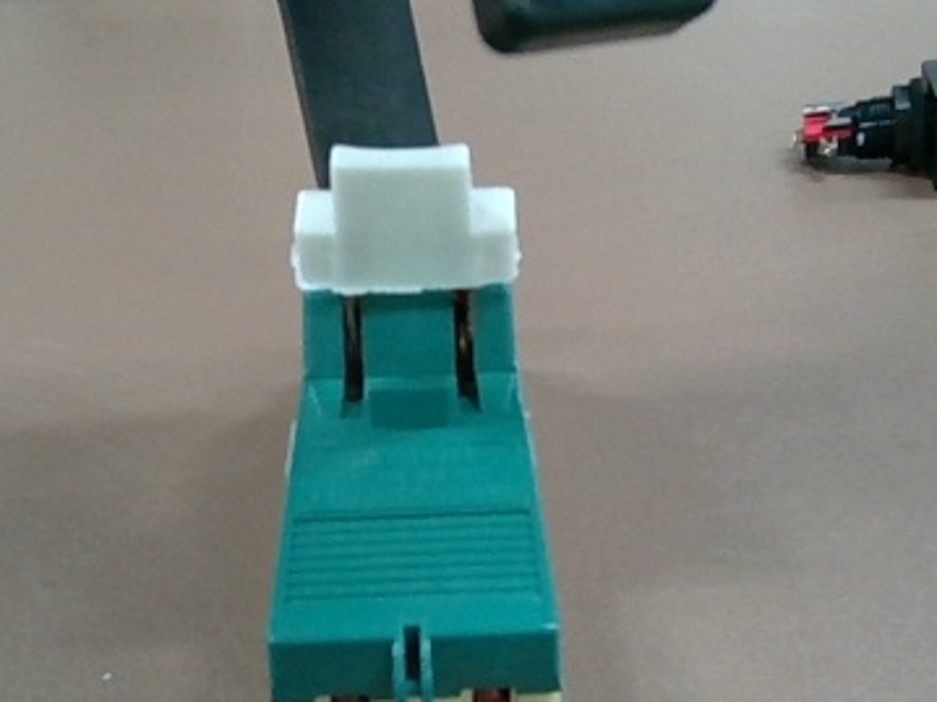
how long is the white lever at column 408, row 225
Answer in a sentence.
The object referred to as the white lever at column 408, row 225 is roughly 0.041 meters long.
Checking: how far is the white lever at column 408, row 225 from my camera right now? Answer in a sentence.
From the viewpoint of this photo, the white lever at column 408, row 225 is 0.183 meters away.
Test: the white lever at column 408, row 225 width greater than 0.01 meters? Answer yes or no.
Yes
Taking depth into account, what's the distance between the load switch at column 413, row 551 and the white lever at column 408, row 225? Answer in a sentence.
The distance from the load switch at column 413, row 551 to the white lever at column 408, row 225 is 0.061 meters.
